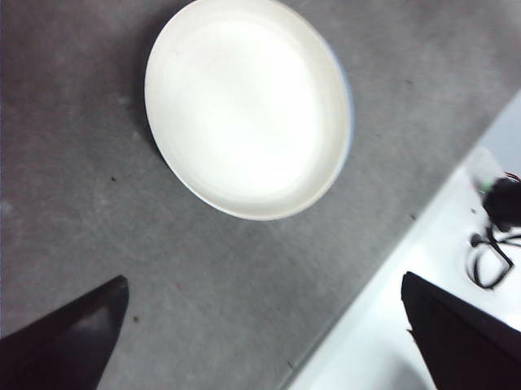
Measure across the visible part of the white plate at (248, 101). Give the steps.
Physical size ≈ 20.3 cm
Opposite edges: (146, 110), (352, 110)
Size in pixels = 352 − 146 = 206 px
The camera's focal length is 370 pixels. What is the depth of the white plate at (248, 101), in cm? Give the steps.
Distance from the camera = focal length × physical size ÷ size in pixels = 370 × 20.3 ÷ 206 = 36.5 cm
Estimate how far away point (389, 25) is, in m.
0.440
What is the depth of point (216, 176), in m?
0.339
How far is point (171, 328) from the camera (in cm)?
32.7
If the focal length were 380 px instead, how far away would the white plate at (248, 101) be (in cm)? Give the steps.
Distance from the camera = focal length × physical size ÷ size in pixels = 380 × 20.3 ÷ 206 = 37.4 cm
